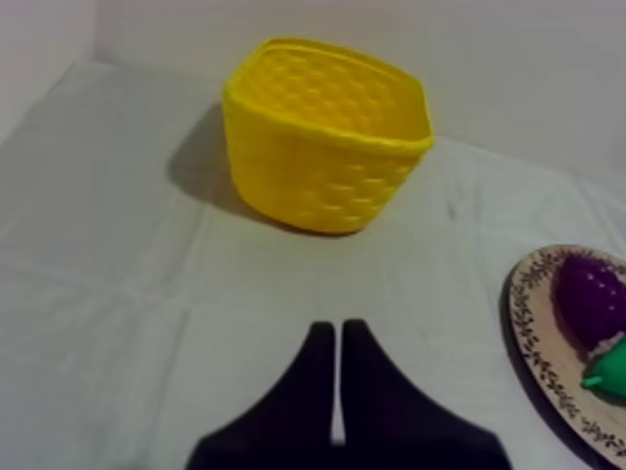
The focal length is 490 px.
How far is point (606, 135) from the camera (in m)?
0.687
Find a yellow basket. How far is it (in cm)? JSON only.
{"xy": [330, 136], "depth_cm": 37.3}
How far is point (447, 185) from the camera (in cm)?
59.1
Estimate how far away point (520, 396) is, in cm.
35.8
